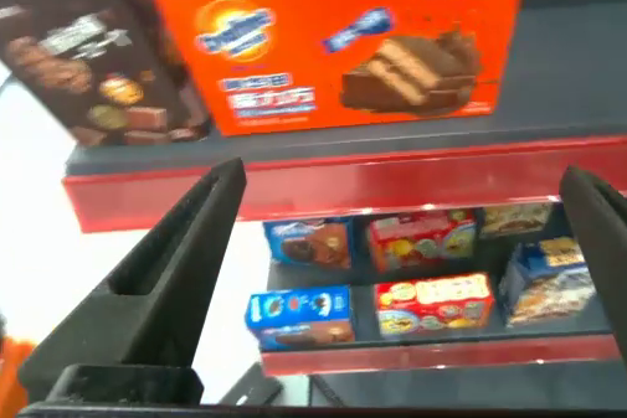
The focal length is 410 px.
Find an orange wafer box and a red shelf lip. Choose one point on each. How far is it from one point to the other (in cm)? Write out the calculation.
Orange wafer box: pixel (322, 50), depth ~ 19.4 cm
Red shelf lip: pixel (525, 350), depth ~ 52.0 cm
Gap across the image ~ 34.4 cm
Depth gap = 52.0 - 19.4 = 32.6 cm
Distance = sqrt(gap across the image**2 + depth gap**2) = sqrt(34.4**2 + 32.6**2) = 47.4 cm
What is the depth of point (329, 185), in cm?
22.8
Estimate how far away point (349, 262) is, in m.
0.576
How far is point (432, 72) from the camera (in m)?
0.205
